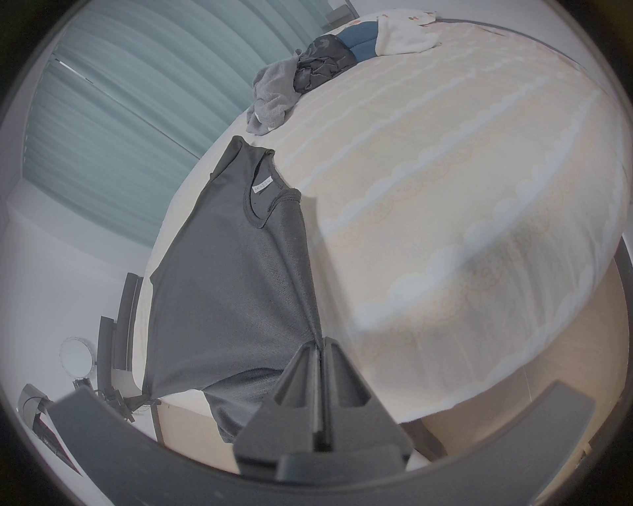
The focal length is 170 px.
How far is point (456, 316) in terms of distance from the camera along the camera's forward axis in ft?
0.25

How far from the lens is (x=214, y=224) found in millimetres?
254

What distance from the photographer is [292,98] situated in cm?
32.7

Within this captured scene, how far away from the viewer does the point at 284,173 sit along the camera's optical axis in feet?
0.72

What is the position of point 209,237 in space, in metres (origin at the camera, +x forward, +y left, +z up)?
(0.248, 0.173, 0.026)

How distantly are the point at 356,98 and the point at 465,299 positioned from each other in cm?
30.0

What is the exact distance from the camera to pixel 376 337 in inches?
3.69

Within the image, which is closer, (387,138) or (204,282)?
(387,138)

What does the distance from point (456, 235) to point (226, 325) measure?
8.37 inches

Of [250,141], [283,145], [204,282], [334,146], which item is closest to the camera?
[334,146]

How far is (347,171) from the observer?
0.516ft

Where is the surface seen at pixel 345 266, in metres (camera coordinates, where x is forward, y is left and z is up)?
(0.122, -0.021, -0.009)

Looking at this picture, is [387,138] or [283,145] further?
[283,145]

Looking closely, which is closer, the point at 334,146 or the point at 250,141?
the point at 334,146

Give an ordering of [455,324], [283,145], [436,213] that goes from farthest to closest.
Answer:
[283,145], [436,213], [455,324]

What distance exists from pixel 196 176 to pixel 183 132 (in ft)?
2.98

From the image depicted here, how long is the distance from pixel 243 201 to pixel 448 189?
238mm

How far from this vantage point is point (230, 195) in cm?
26.1

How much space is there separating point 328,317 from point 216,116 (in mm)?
1726

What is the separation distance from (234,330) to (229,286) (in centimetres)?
5.2

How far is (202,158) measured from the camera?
0.95m

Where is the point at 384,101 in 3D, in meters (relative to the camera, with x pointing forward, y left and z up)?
(0.169, -0.089, 0.200)

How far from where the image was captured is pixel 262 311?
0.14 metres
